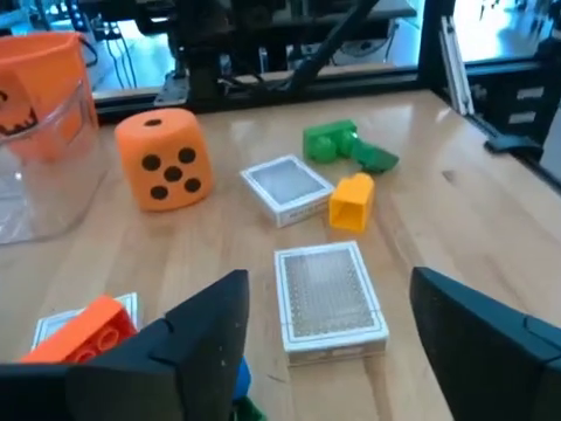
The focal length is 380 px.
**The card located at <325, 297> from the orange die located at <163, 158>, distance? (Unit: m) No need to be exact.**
Approx. 0.20 m.

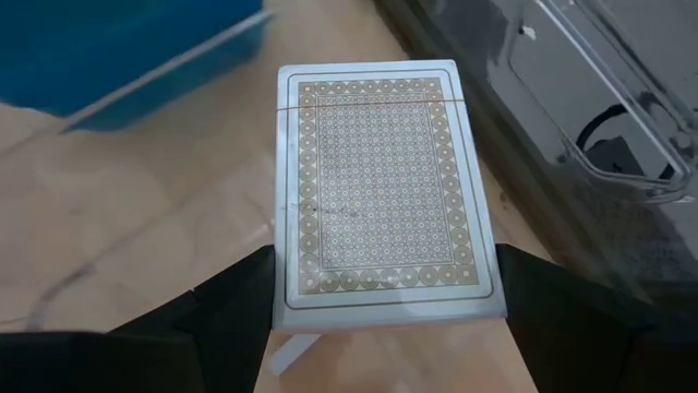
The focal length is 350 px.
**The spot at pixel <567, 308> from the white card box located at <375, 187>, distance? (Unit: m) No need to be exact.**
Approx. 0.06 m.

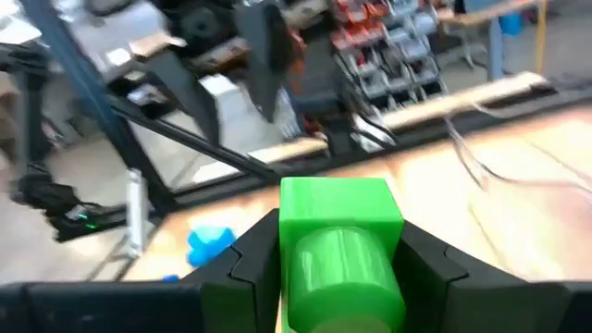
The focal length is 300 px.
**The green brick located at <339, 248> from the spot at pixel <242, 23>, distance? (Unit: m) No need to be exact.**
Approx. 0.18 m.

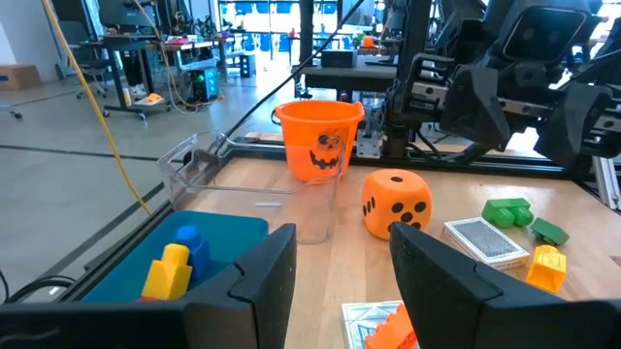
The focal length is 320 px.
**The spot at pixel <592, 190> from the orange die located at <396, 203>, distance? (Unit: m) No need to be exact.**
Approx. 0.45 m.

